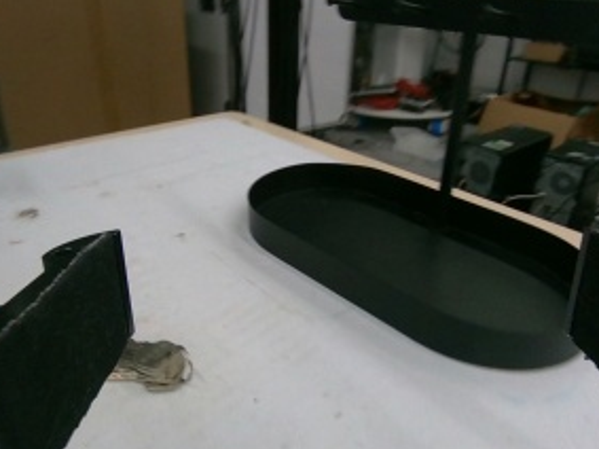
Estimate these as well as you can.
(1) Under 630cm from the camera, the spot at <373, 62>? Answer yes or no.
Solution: Yes.
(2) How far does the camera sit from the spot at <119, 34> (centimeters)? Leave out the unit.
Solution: 186.2
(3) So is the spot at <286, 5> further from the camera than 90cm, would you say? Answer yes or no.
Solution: Yes.
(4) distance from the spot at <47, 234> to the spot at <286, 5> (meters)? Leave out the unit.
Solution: 1.148
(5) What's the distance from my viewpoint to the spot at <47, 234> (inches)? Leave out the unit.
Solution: 15.6
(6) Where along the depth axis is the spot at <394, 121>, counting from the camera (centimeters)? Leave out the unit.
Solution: 299.4
